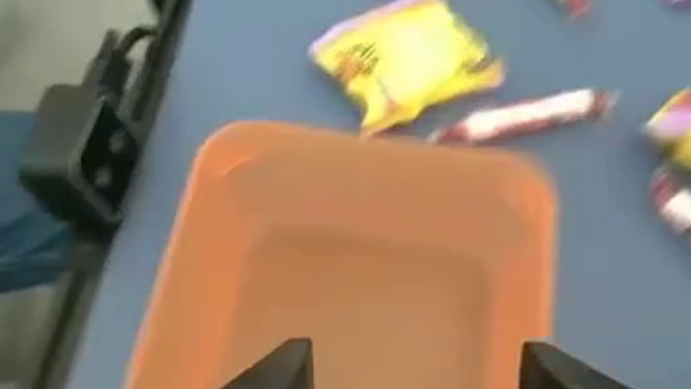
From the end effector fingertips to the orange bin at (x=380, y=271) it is 16 centimeters.
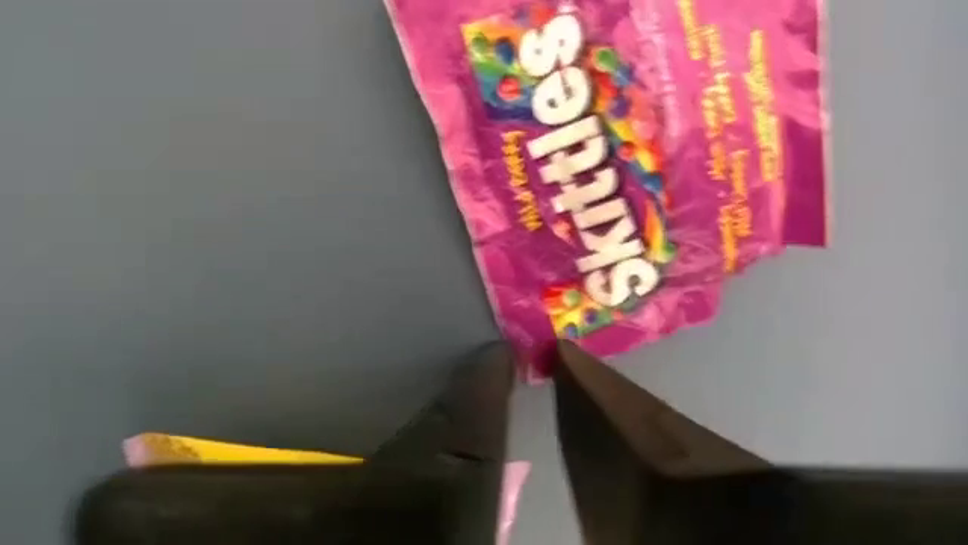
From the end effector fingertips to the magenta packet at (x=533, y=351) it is 1 centimeter.
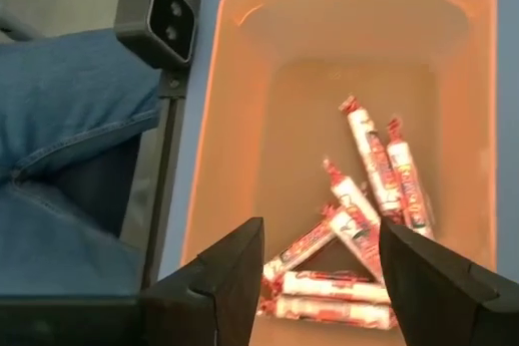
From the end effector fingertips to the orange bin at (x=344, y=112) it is 11 centimeters.
